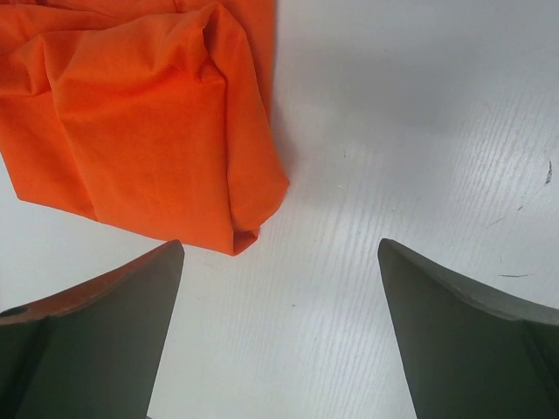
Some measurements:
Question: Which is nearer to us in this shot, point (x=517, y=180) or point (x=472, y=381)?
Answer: point (x=472, y=381)

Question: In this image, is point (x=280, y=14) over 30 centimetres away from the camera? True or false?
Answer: false

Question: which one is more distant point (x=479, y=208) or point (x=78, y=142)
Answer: point (x=78, y=142)

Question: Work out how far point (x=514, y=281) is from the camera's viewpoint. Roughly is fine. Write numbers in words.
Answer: twenty-two centimetres

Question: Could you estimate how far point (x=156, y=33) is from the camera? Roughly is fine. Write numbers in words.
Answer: twenty-two centimetres

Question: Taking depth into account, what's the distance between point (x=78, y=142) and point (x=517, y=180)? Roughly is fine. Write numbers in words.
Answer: thirty-two centimetres

